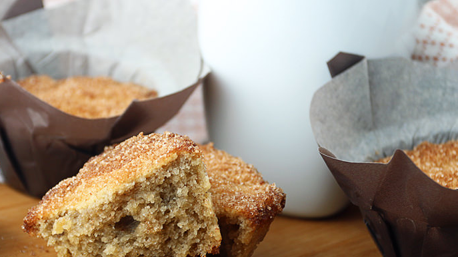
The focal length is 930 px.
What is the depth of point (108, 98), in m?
0.452
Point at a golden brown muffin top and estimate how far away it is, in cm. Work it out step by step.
Position in the image: (113, 172)
Edge pixels: (26, 218), (187, 137)
Size in pixels = √((187 - 26)² + (218 - 137)²) = 180 px
Physical size ≈ 6.5 cm
Depth = focal length × physical size / size in pixels = 930 × 6.5 / 180 = 33.6 cm
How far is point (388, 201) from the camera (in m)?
0.336
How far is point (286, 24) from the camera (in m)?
0.406
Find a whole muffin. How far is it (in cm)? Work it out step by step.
Position in the image: (86, 94)
Edge pixels: (21, 86), (155, 96)
Size in pixels = √((155 - 21)² + (96 - 86)²) = 134 px
Physical size ≈ 6.6 cm
Depth = focal length × physical size / size in pixels = 930 × 6.6 / 134 = 45.8 cm
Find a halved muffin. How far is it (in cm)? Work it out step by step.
Position in the image: (130, 216)
Edge pixels: (58, 252), (207, 176)
Size in pixels = √((207 - 58)² + (252 - 176)²) = 167 px
Physical size ≈ 6.0 cm
Depth = focal length × physical size / size in pixels = 930 × 6.0 / 167 = 33.4 cm
